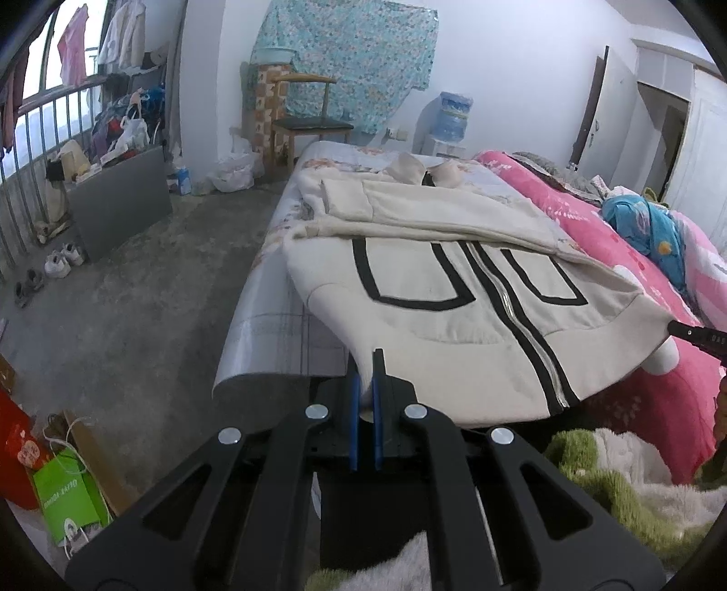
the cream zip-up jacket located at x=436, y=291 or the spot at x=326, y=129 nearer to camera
The cream zip-up jacket located at x=436, y=291.

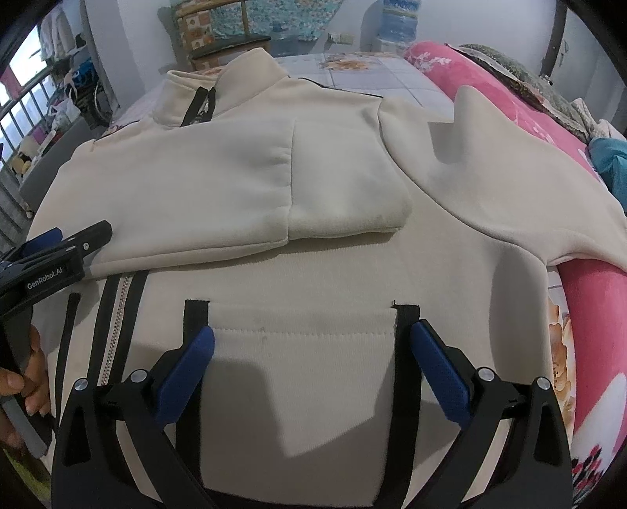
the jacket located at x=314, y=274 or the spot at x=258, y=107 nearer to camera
The jacket located at x=314, y=274.

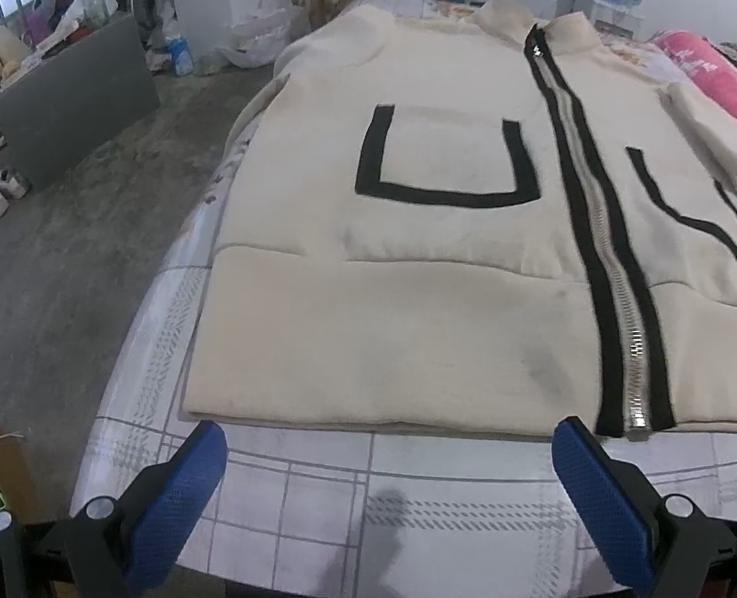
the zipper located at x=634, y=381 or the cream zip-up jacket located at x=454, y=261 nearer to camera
The zipper.

